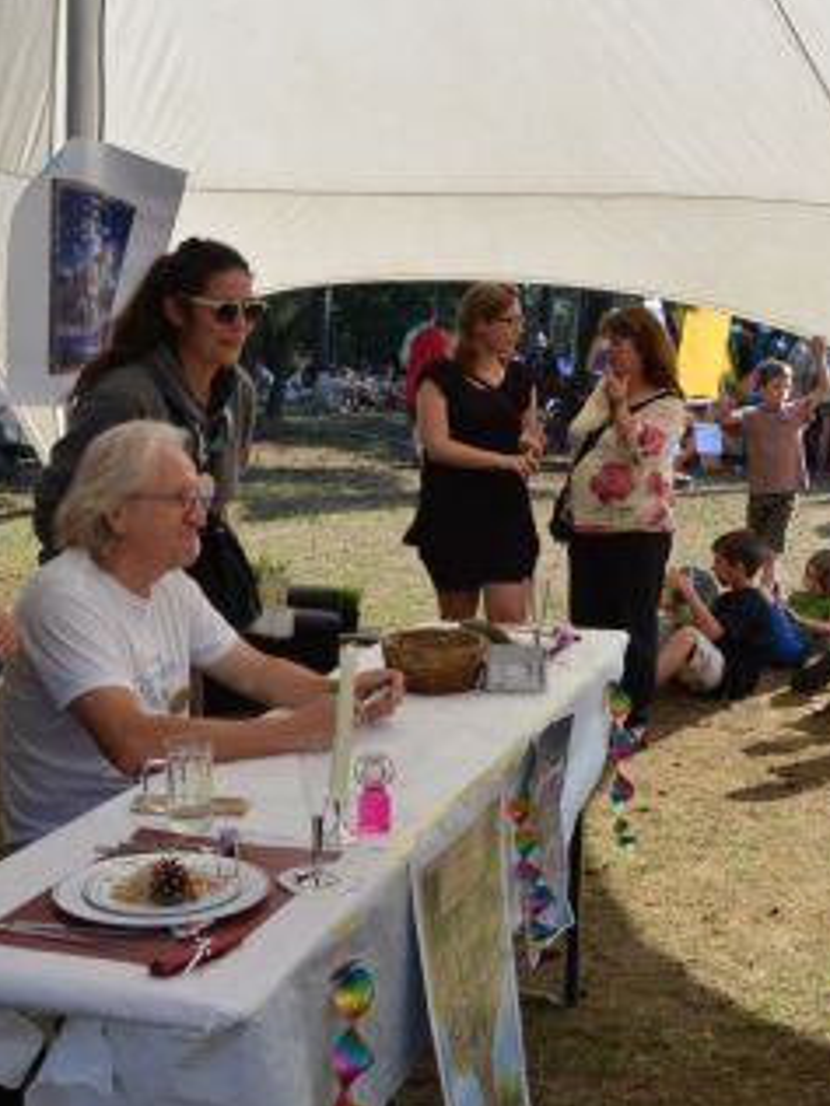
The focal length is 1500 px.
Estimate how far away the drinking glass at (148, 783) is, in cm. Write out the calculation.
Edges: (154, 758), (150, 815)
Actual size ≈ 9.8 cm
Apparent size = √((154 - 150)² + (815 - 758)²) = 57 px
Depth = focal length × actual size / apparent size = 1500 × 9.8 / 57 = 257.9 cm
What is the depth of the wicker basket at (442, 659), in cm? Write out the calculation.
Edges: (382, 646), (489, 646)
Actual size ≈ 24.1 cm
Apparent size = 489 - 382 = 107 px
Depth = focal length × actual size / apparent size = 1500 × 24.1 / 107 = 337.9 cm
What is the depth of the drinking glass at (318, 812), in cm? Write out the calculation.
Edges: (327, 753), (308, 891)
Actual size ≈ 22.9 cm
Apparent size = √((327 - 308)² + (891 - 753)²) = 139 px
Depth = focal length × actual size / apparent size = 1500 × 22.9 / 139 = 247.1 cm
